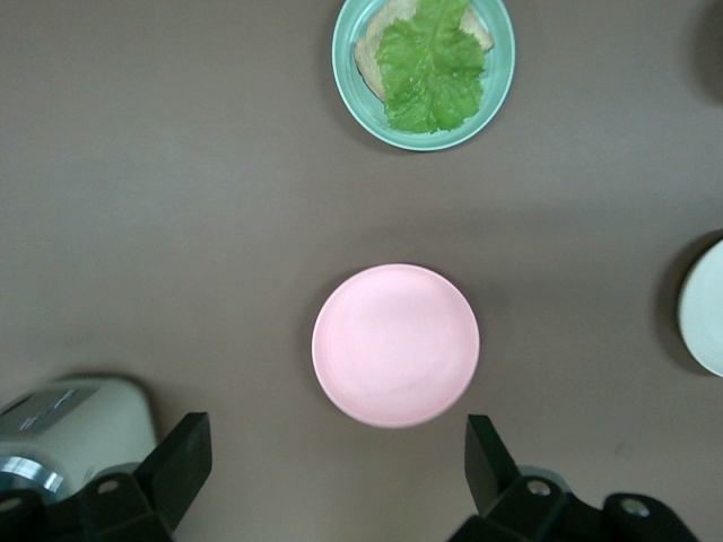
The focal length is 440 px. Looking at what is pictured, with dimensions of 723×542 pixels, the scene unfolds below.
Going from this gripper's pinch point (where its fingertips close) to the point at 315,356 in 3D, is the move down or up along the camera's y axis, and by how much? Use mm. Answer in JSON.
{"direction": "down", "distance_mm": 32}

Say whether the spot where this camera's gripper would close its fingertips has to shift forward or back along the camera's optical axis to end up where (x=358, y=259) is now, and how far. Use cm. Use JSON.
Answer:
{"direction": "forward", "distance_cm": 36.3}

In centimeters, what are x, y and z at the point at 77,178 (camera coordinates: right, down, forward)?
(-32.6, -11.0, 49.2)

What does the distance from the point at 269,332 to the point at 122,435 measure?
0.190 m

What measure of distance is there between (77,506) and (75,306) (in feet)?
1.639

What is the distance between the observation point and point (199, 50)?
1.563 feet

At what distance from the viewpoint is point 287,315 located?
534 mm

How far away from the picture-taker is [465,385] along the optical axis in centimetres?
52.8

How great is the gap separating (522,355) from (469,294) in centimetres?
10.9

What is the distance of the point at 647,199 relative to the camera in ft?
1.750

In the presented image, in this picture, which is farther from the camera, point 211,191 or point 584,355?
point 584,355

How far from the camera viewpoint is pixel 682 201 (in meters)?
0.536

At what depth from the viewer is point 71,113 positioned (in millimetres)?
480

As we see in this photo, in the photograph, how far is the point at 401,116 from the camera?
1.575ft

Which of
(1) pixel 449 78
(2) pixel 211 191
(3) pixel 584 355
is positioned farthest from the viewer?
(3) pixel 584 355

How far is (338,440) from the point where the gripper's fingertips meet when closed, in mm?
430

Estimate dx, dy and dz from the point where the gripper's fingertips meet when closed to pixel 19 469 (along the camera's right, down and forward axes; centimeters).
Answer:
(-28.1, 10.1, 20.2)

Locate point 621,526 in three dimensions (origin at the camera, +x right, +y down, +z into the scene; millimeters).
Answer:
(54, 53, 91)

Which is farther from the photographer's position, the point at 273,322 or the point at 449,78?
the point at 273,322

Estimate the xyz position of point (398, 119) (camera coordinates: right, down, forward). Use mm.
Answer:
(36, -173, 481)

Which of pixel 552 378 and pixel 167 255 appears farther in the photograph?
pixel 552 378

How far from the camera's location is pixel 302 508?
1.896ft

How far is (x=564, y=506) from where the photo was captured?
10.0 centimetres

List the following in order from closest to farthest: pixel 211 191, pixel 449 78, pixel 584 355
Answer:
1. pixel 449 78
2. pixel 211 191
3. pixel 584 355

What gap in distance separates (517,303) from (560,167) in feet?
0.562

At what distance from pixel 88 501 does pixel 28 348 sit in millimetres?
542

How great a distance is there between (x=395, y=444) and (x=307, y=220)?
0.310 meters
